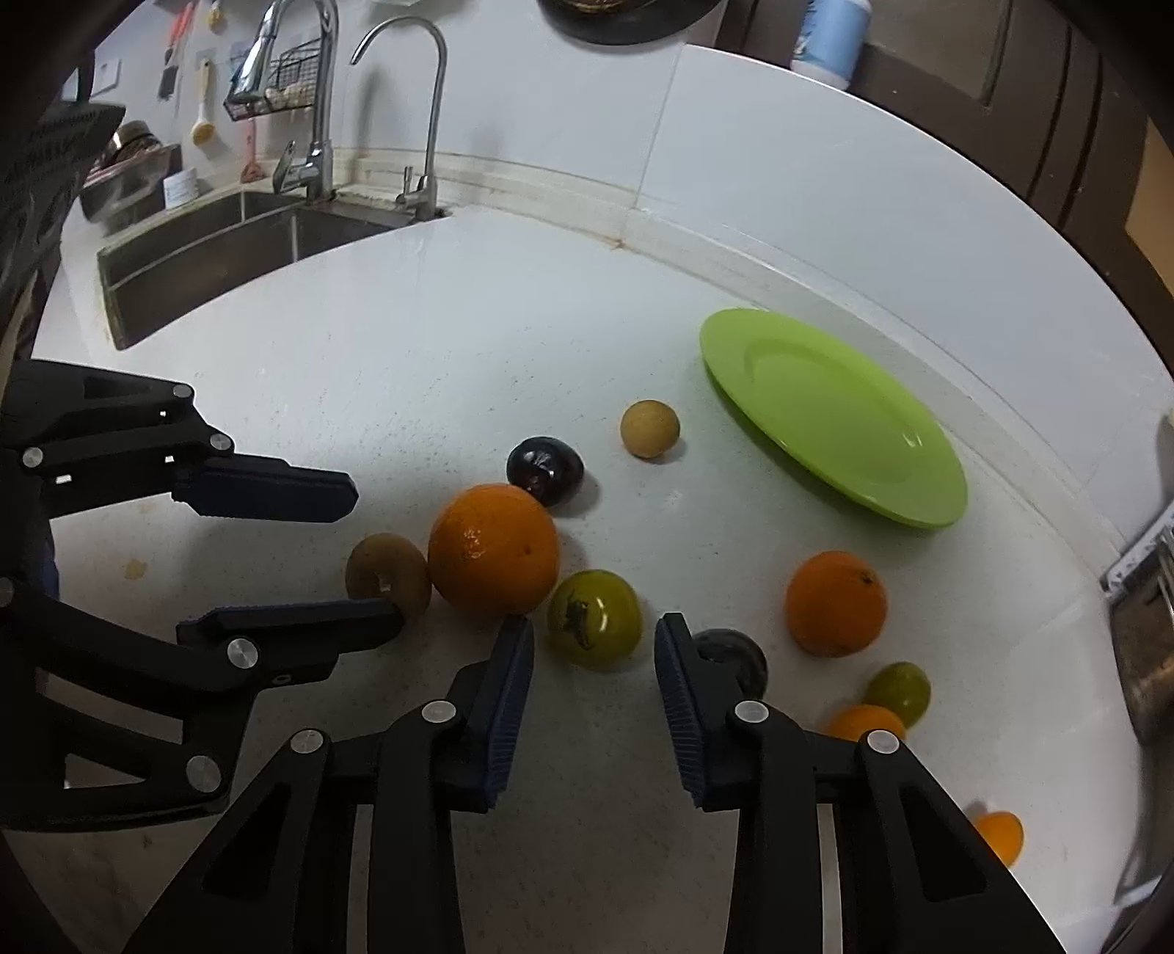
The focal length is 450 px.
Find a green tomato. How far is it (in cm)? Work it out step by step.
Location: (595, 618)
Edges: (589, 570), (599, 671)
Apparent size = sqrt((599 - 589)^2 + (671 - 570)^2) = 101 px
Real size: about 2.9 cm
Depth = focal length * real size / apparent size = 450 * 2.9 / 101 = 12.9 cm
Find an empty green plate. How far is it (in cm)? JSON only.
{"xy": [829, 412], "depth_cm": 26.8}
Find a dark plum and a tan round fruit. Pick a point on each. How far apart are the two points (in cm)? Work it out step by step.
Dark plum: pixel (545, 470), depth: about 15.7 cm
Tan round fruit: pixel (648, 429), depth: about 18.9 cm
Gap across the image: about 4.4 cm
Depth gap = 18.9 - 15.7 = 3.2 cm
Distance = sqrt(gap across the image^2 + depth gap^2) = sqrt(4.4^2 + 3.2^2) = 5.4 cm
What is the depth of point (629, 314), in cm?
30.0
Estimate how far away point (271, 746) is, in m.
0.092
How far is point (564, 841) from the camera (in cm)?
9.7
